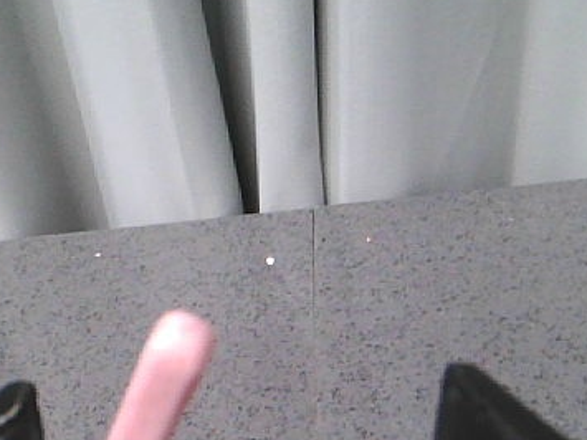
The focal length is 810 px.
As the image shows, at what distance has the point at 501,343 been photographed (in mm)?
389

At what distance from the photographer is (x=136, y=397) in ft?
0.30

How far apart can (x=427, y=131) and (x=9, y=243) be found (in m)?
0.27

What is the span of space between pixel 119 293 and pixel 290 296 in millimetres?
99

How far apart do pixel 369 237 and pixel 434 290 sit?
60 millimetres

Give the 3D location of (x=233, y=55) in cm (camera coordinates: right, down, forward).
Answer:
(-3.5, -9.6, 47.0)

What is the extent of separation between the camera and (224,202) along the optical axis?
0.51 metres

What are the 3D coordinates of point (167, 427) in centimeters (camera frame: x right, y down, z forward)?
(-1.5, 2.4, 9.4)

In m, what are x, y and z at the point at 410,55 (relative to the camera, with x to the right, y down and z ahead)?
(0.065, -0.091, 0.458)

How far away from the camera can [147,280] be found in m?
0.46

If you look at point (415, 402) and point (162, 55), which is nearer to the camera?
point (415, 402)

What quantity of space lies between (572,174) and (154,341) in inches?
18.88

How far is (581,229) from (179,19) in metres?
0.24

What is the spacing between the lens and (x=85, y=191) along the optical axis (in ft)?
1.77

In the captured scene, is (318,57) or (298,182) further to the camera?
(298,182)

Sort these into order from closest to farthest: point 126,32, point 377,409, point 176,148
1. point 377,409
2. point 126,32
3. point 176,148

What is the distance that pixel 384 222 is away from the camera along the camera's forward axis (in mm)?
481

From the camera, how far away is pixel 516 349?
38.3cm

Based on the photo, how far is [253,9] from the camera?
0.43m

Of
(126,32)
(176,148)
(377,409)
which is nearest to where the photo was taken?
(377,409)

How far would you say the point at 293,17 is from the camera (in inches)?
17.14

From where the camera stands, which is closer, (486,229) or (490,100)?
(486,229)

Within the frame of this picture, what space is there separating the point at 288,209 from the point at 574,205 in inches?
6.45
